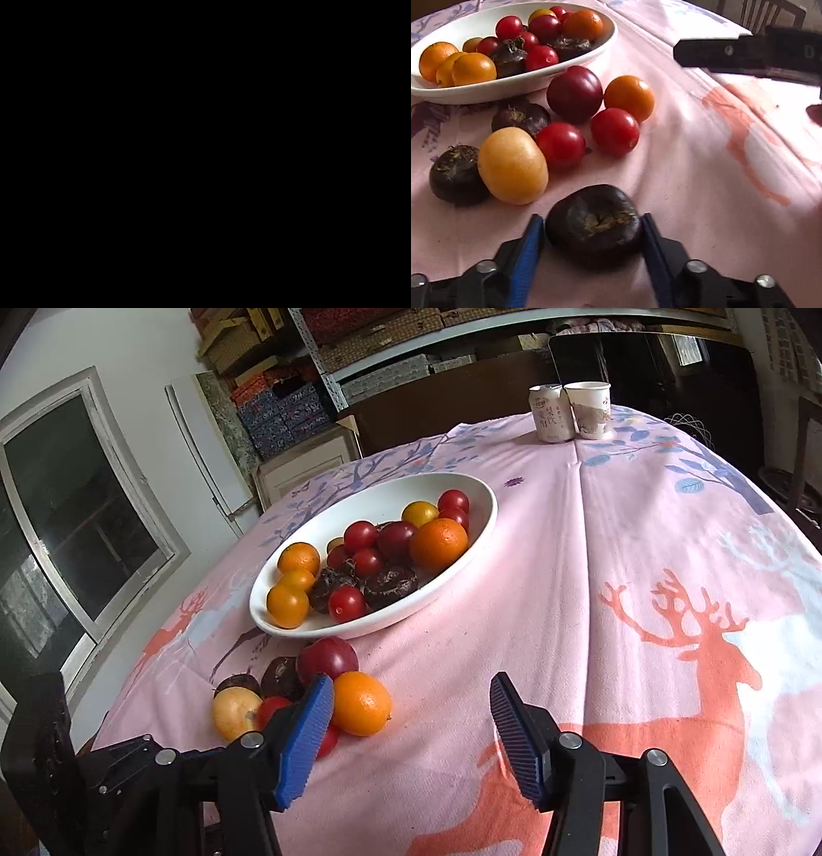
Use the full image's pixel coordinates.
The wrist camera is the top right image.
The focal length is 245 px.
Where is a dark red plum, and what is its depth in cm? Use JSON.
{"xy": [575, 94], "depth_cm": 16.0}
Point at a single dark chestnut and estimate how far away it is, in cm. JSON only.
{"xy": [594, 223], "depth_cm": 10.7}
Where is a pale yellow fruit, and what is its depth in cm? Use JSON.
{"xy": [512, 166], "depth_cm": 11.1}
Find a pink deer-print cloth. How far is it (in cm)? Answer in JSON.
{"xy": [693, 146], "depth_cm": 16.4}
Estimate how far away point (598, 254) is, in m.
0.100
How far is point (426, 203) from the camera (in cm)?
13.3
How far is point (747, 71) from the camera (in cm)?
10.8
